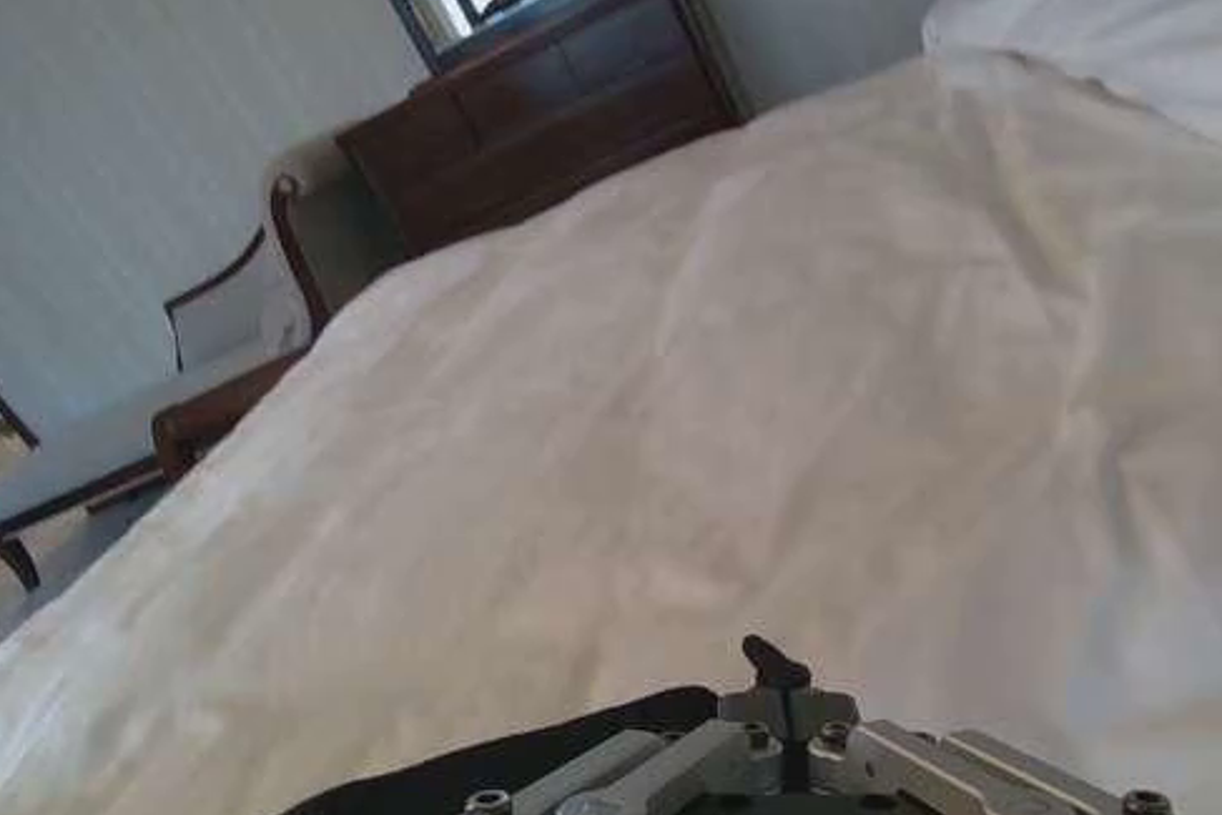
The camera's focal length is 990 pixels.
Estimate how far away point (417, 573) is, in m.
0.596
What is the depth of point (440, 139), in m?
2.998
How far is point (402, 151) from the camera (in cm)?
301.8
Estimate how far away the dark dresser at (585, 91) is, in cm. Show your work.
Real size ~ 113.0 cm
Edges: (373, 185), (706, 38)
Size in the image = sqrt((706 - 373)**2 + (185 - 38)**2) = 364 px
Distance from the camera = focal length * real size / size in the image = 990 * 113.0 / 364 = 307.3 cm
